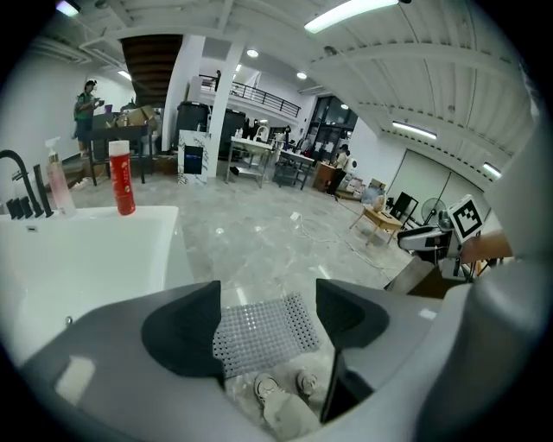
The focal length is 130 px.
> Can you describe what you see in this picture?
I see a large, bright indoor space with a glossy tiled floor, a white tub with a red bottle on its edge to the left, a grey mat on the floor below, and people and tables in the background.
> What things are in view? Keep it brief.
White tub, black faucet, red bottle, pump bottle, grey mat, tables, fan, people.
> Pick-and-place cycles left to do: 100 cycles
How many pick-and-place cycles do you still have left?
I have 100 cycles left to do.
> Depth-wise, the spot at (x=261, y=217) or the spot at (x=298, y=294): which comes first? Use a full sentence.
The spot at (x=261, y=217) and the spot at (x=298, y=294) differ in depth, and the closer of them is the spot at (x=298, y=294).
> Estimate the camera's range to the spot at (x=206, y=153). I need it in inches. Use a full sentence.
Along the camera's viewing axis, the spot at (x=206, y=153) is 65.9 inches out.
> How far off is the bath mat at (x=264, y=332) from whoever took this picture (inches)? Use a full sentence.
The distance between the lens and the bath mat at (x=264, y=332) is 22.6 inches.
